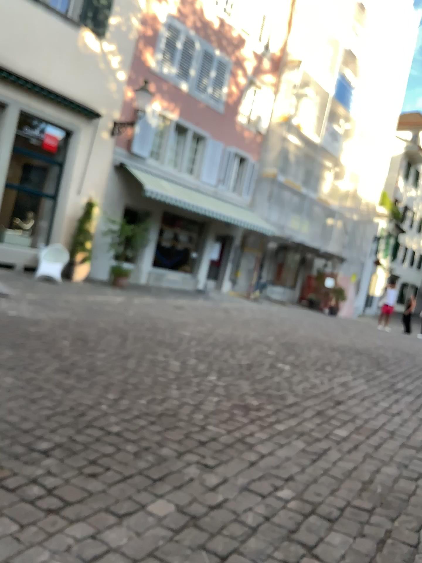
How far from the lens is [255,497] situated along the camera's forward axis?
2504 millimetres

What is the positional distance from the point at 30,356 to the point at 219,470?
2693 mm

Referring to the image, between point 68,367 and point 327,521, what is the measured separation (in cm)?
290

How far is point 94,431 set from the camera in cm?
307

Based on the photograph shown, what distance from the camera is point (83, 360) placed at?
486 centimetres

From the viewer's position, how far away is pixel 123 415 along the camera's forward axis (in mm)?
3445

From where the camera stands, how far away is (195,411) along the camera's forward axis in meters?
3.82

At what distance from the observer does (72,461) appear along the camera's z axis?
2607 millimetres

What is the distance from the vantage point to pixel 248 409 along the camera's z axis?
13.3 feet

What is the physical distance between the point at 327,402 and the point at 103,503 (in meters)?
2.95

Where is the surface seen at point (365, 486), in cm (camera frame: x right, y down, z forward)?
(92, 126, 285)

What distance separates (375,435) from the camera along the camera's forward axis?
12.6 feet

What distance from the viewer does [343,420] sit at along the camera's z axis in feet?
13.6

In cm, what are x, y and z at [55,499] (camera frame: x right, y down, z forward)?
(-72, 104, 222)

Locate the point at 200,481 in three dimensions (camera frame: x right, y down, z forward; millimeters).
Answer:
(-56, 1117, 2590)

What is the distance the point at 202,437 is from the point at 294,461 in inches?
24.9
